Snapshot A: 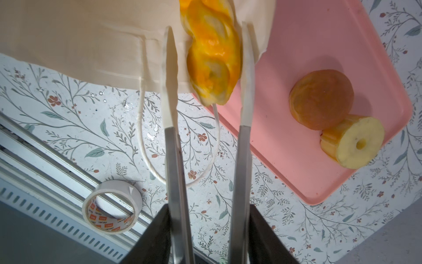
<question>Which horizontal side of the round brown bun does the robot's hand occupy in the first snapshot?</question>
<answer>left</answer>
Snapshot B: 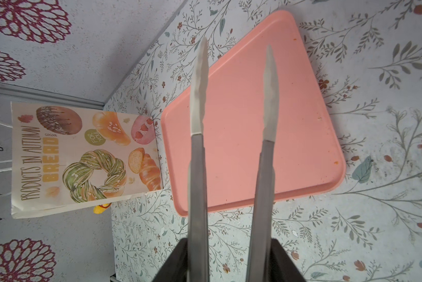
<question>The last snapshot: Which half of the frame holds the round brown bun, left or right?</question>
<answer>left</answer>
